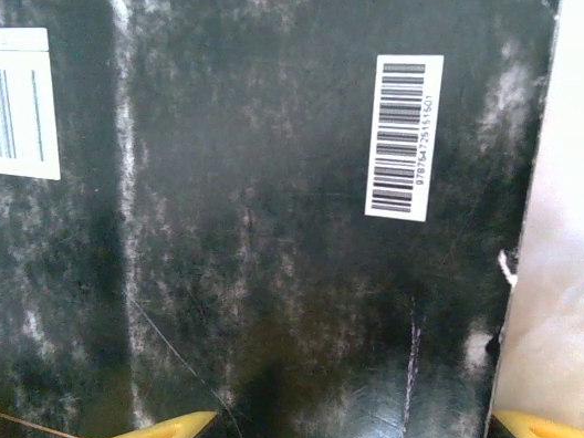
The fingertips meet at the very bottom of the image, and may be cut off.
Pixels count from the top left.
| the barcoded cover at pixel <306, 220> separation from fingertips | 1.9 inches. |
